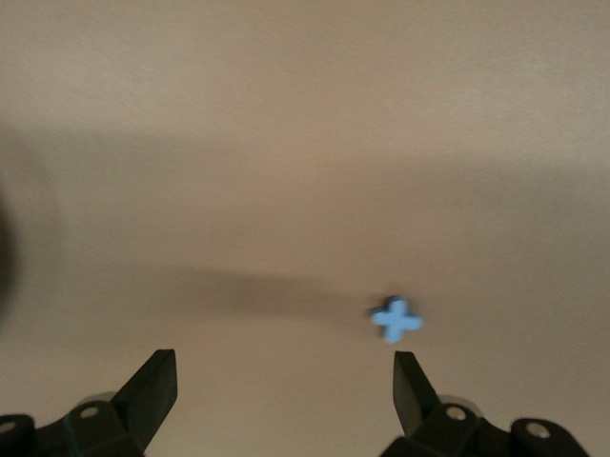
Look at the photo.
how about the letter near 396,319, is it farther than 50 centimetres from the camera Nope.
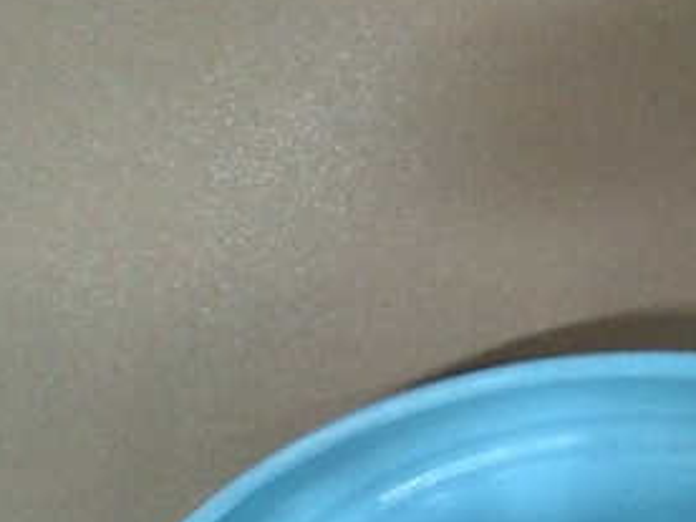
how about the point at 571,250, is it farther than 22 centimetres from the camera Nope.
